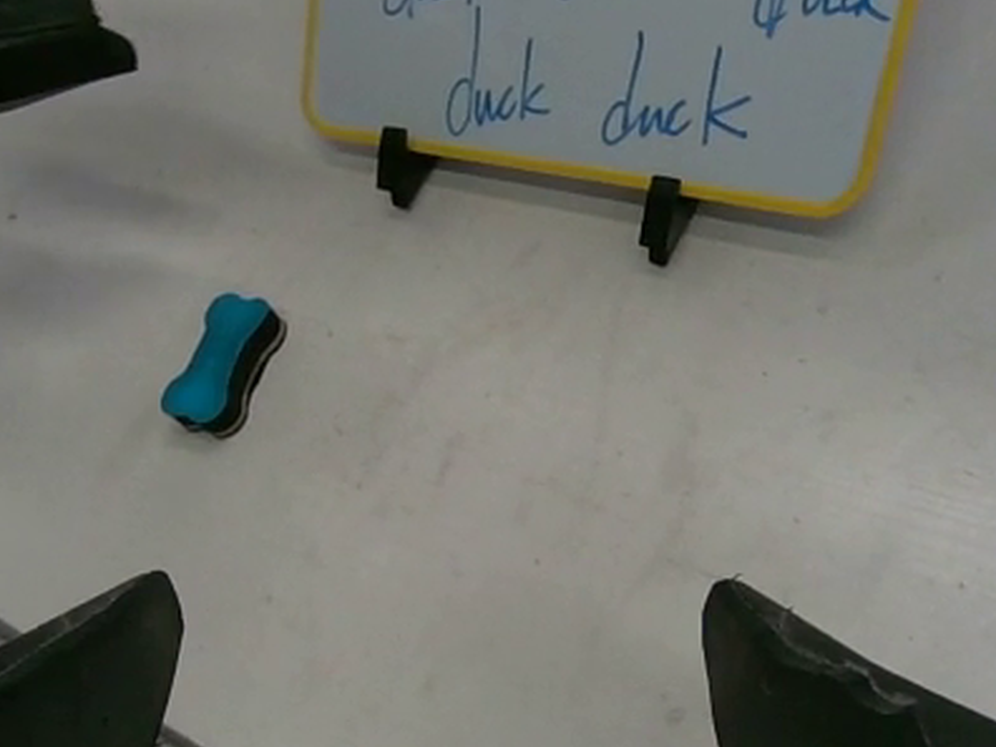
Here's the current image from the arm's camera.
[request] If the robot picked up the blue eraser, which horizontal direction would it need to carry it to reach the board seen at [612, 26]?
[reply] right
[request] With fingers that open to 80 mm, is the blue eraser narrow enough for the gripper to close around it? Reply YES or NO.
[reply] YES
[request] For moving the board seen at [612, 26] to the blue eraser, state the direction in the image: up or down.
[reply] down
